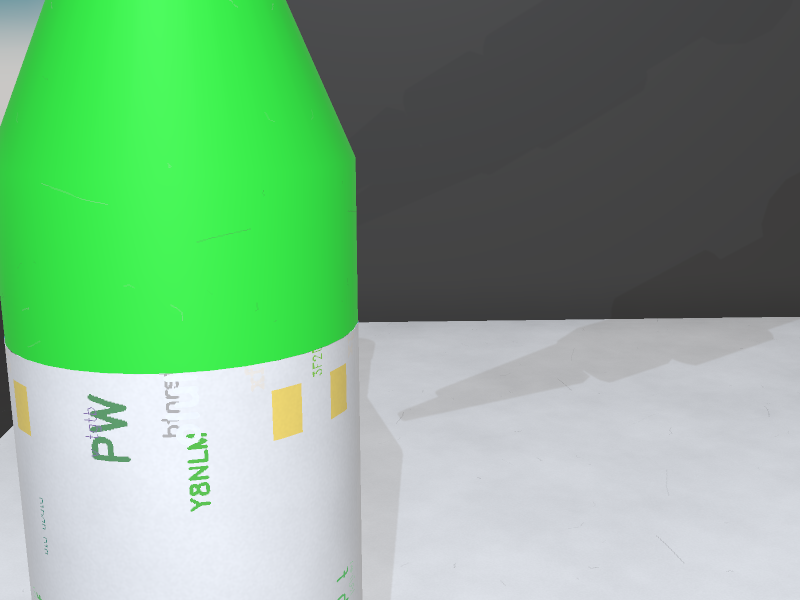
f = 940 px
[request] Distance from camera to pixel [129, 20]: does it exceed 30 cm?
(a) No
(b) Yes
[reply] (a)
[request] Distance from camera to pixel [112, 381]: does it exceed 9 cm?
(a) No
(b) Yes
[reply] (b)
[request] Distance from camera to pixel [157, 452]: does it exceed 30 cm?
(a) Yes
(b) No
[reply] (b)
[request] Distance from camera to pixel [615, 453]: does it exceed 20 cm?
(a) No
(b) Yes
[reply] (b)
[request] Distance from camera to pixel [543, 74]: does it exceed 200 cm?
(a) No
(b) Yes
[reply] (a)
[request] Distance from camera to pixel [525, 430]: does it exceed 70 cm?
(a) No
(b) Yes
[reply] (a)
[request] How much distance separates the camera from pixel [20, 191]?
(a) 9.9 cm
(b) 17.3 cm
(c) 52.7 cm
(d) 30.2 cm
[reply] (b)
